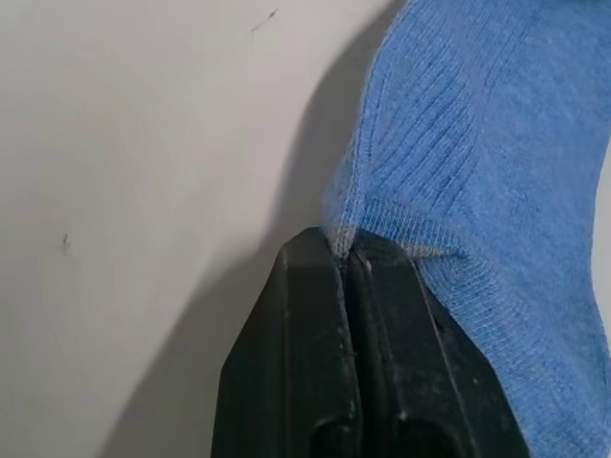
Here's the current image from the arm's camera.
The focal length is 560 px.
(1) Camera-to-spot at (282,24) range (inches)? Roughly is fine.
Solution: 5 inches
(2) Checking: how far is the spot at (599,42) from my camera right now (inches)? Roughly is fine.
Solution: 7 inches
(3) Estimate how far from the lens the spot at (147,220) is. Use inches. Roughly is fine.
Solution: 4 inches
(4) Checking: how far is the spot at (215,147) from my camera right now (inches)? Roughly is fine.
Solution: 4 inches
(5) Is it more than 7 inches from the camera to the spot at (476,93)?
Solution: No
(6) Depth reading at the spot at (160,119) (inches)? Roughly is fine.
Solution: 4 inches
